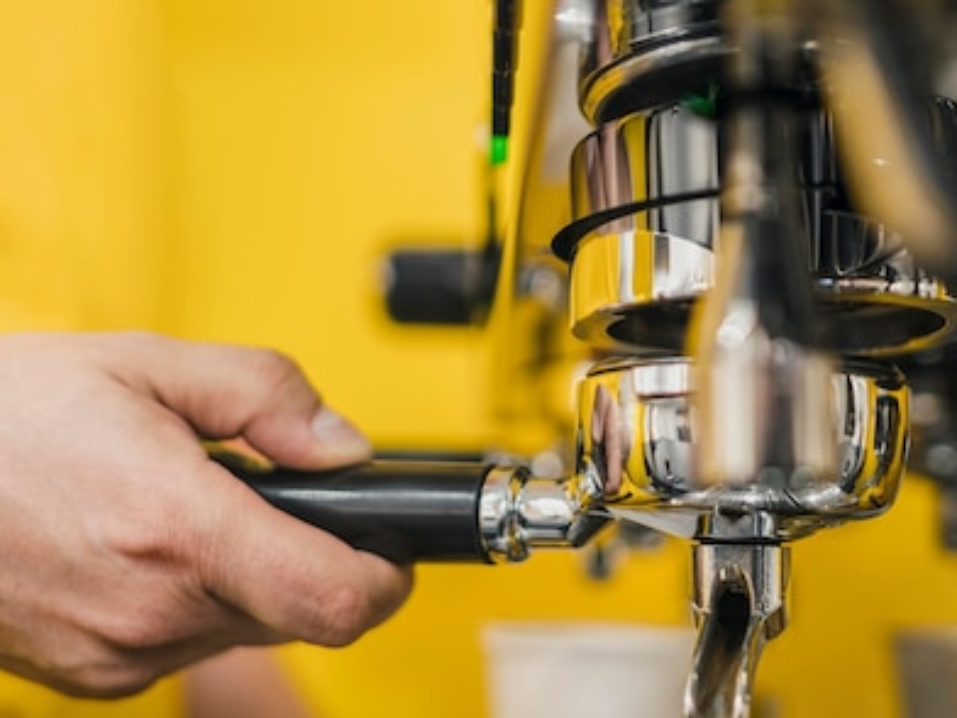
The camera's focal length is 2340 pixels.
Prompt: Measured from the camera, is the black portafilter handle farther than the surface at (660,450)?
A: Yes B: No
Response: A

Prompt: Depth check: which is nearer the camera, the chrome spout at (731,636) or the surface at (25,57)?
A: the surface at (25,57) B: the chrome spout at (731,636)
Response: B

Prompt: From the camera, how far is the surface at (93,74)?
A: 19.8 inches B: 34.0 inches
Response: B

